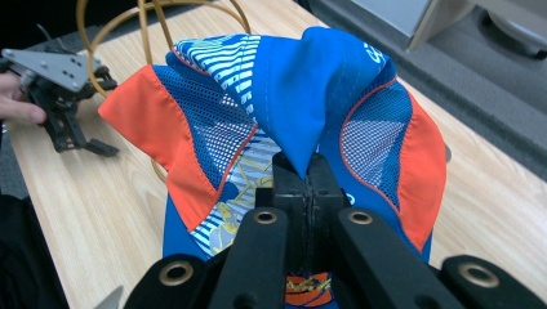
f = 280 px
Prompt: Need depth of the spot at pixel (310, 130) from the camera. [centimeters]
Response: Approx. 10.2 centimeters.

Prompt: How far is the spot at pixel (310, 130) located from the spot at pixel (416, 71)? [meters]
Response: Approx. 1.594 meters.

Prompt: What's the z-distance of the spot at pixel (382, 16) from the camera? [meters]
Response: Approx. 1.533 meters.

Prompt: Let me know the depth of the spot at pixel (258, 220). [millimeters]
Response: Approx. 70 millimeters.

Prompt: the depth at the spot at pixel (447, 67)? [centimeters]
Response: Approx. 145.6 centimeters.

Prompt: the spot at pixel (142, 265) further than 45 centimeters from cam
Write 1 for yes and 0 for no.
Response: 0

